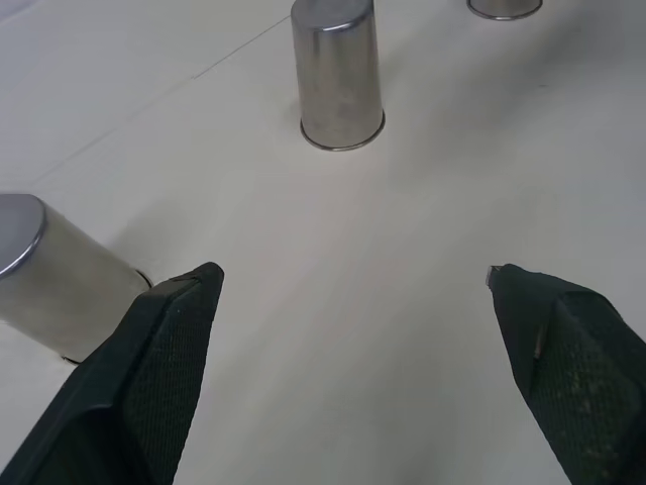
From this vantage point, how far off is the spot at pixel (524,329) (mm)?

83 millimetres

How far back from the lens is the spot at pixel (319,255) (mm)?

226 millimetres

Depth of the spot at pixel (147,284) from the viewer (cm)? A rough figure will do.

23 centimetres

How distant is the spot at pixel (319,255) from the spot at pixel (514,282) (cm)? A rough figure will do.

15 centimetres

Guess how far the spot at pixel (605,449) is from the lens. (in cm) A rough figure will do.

6 centimetres

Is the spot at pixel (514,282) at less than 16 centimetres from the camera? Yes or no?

yes

